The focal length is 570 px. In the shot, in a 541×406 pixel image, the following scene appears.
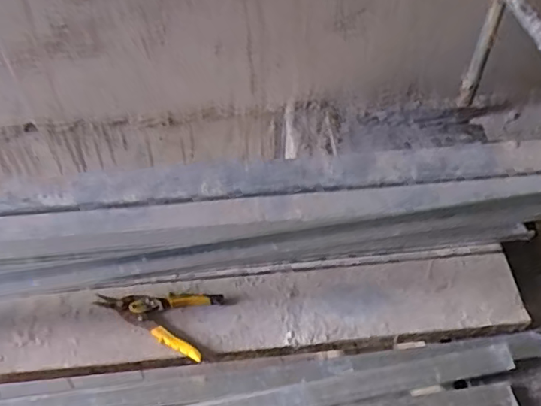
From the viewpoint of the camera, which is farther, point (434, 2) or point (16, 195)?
point (434, 2)

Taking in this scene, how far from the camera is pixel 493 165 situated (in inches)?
52.41

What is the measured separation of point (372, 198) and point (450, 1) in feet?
2.75

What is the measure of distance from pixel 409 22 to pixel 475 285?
103.4cm

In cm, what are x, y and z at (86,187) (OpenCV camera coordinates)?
(-41.8, -3.5, 128.9)

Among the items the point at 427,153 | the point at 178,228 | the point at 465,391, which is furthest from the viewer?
the point at 427,153

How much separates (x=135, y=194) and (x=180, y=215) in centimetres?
11.9

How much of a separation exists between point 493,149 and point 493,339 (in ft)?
1.67

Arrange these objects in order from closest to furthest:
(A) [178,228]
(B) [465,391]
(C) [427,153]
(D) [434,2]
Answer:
1. (B) [465,391]
2. (A) [178,228]
3. (C) [427,153]
4. (D) [434,2]

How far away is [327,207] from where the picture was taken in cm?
128.2

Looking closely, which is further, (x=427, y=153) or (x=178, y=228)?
(x=427, y=153)

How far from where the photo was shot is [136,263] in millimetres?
1004

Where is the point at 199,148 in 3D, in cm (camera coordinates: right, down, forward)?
(-25.4, -19.5, 203.1)

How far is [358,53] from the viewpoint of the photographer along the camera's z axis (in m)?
1.84

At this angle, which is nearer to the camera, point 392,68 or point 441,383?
point 441,383

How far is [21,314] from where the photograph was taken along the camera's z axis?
3.464 feet

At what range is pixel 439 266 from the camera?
113.7 centimetres

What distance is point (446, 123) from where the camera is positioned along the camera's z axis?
156.2 cm

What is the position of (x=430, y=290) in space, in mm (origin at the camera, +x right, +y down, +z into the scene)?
(306, 167, 1084)

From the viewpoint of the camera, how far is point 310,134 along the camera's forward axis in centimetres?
188.6

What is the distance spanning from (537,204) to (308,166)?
19.64 inches

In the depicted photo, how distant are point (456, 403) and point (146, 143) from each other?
1.39m

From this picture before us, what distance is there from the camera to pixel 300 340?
104.2 cm
